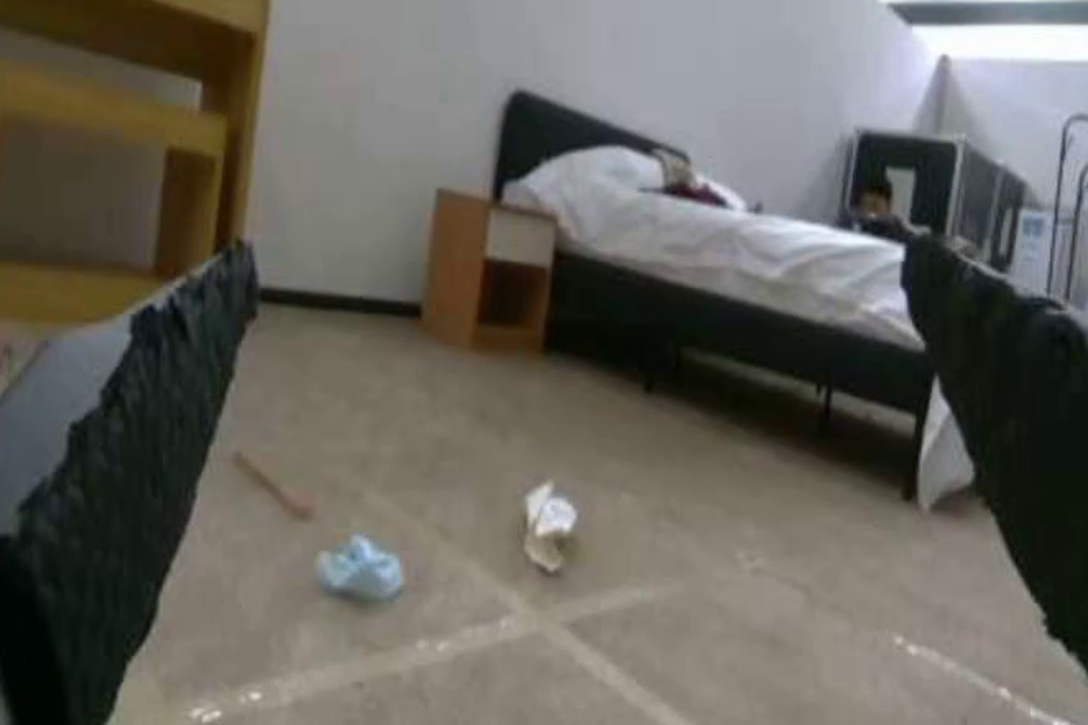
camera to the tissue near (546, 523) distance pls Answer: Roughly 1.34 metres
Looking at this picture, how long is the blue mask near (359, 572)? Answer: Roughly 0.12 metres
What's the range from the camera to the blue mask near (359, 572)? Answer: Roughly 1.07 metres
